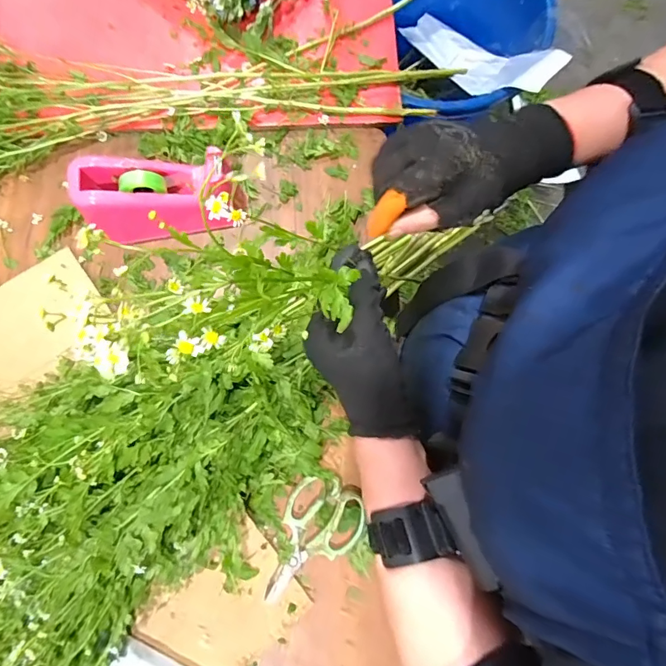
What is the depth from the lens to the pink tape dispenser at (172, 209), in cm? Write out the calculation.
Edges: (71, 203), (244, 194)
Actual span across the view ≈ 22.3 cm
Span in the image = √((244 - 71)² + (203 - 194)²) = 173 px
Focal length ≈ 430 px
Distance = focal length · actual span / span in the image = 430 · 22.3 / 173 = 55.4 cm
